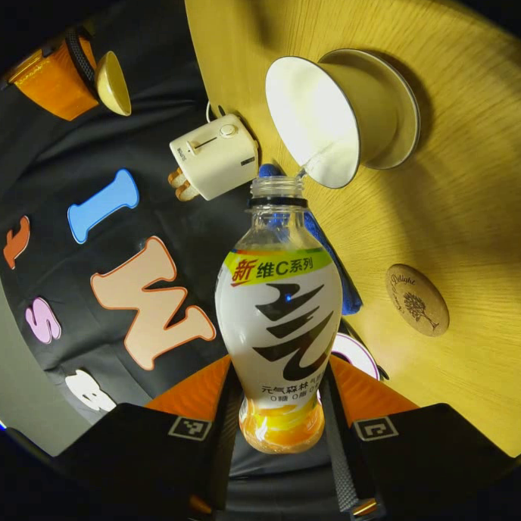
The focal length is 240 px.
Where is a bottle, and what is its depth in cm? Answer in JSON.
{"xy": [278, 282], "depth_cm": 8.8}
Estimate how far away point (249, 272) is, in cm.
9.0
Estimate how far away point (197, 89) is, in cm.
66.7
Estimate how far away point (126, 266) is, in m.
0.672
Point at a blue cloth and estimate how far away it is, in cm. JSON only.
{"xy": [268, 170], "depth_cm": 38.6}
